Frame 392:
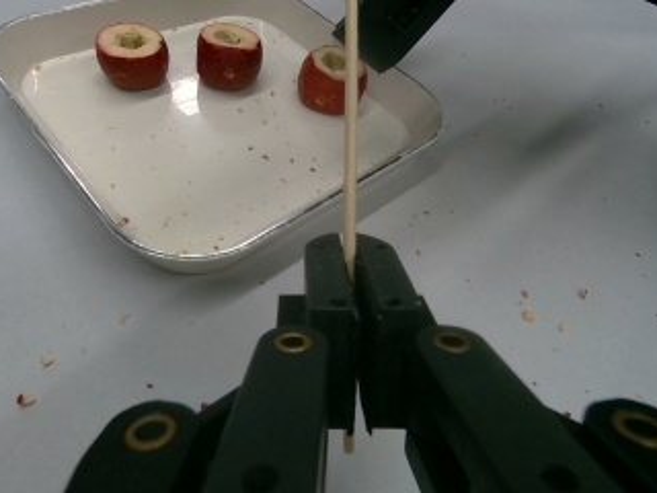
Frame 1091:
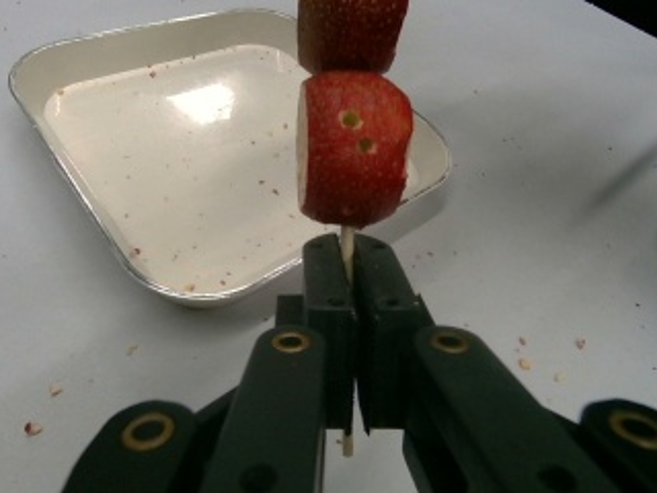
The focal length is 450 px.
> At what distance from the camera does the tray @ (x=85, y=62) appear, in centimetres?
19.7
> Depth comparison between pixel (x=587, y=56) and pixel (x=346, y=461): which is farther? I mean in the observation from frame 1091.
pixel (x=587, y=56)
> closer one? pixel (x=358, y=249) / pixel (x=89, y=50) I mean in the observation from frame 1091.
pixel (x=358, y=249)
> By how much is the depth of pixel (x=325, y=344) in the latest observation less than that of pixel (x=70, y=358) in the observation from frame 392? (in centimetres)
4.9
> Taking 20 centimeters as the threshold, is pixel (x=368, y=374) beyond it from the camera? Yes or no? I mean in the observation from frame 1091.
no
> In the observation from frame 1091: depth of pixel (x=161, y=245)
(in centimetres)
15.7
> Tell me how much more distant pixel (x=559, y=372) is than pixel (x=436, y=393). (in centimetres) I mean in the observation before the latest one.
8.9
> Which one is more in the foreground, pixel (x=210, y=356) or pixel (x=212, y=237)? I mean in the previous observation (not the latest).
pixel (x=210, y=356)
